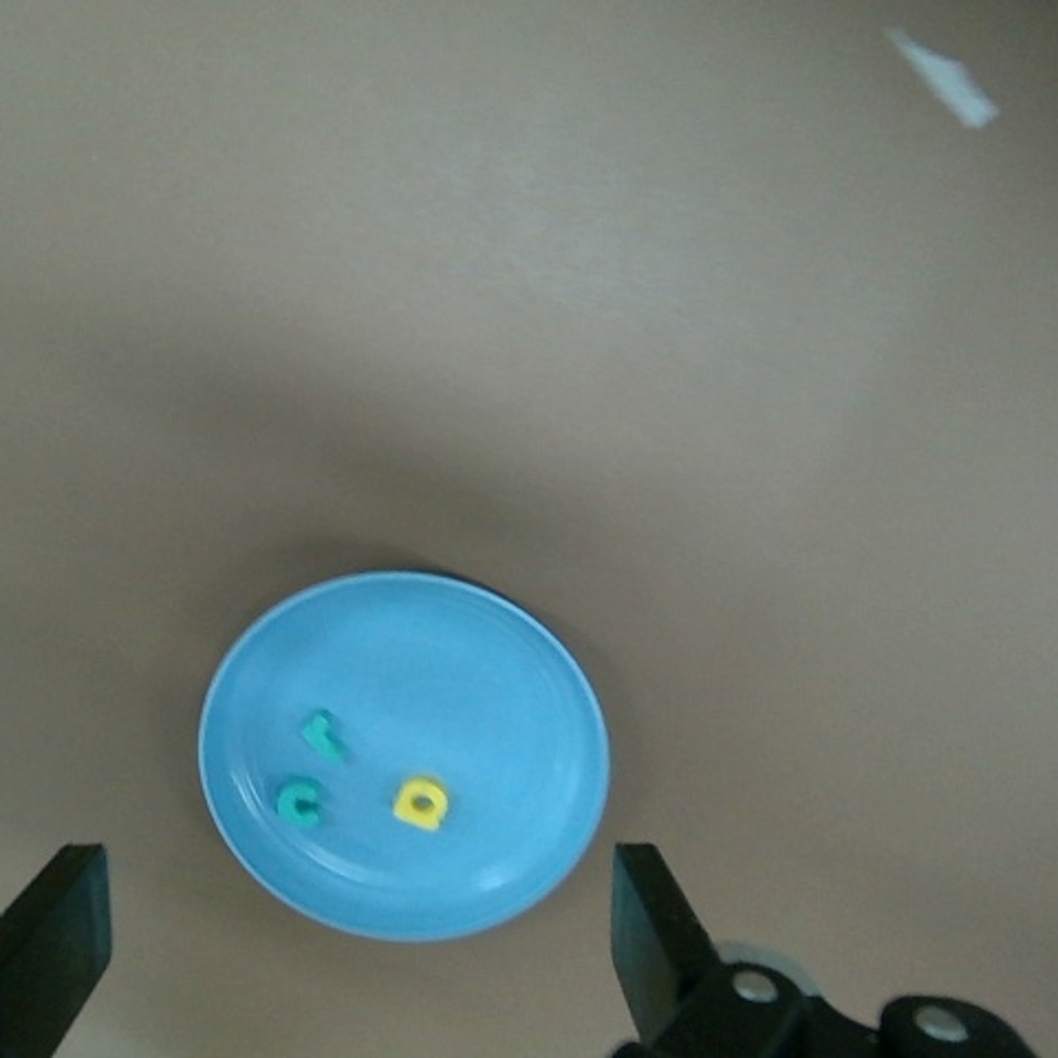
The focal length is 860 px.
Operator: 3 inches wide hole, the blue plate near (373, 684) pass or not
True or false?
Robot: false
